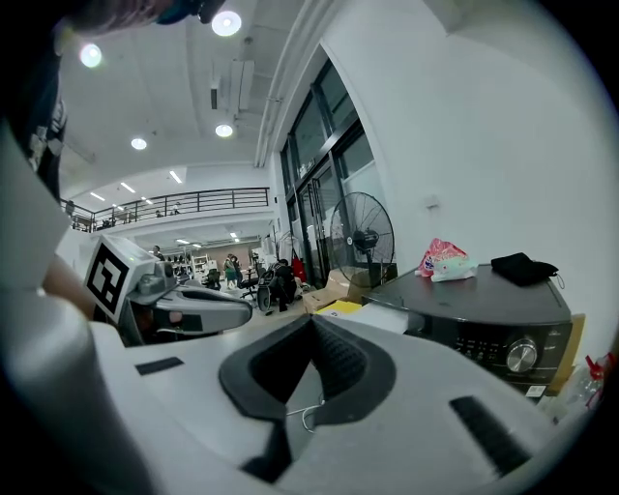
From where this photo was taken, how far away is the surface at [295, 132]? I need it in metres. Answer in a sentence. Answer: It's about 3.76 metres away.
Which is closer to where the photo was taken from, the surface at [309, 145] or the surface at [295, 203]? Answer in a sentence. Answer: The surface at [309, 145] is closest.
Compare the surface at [233, 171] with the surface at [352, 116]: which one is closer to the camera? Tell me briefly. Answer: The surface at [352, 116].
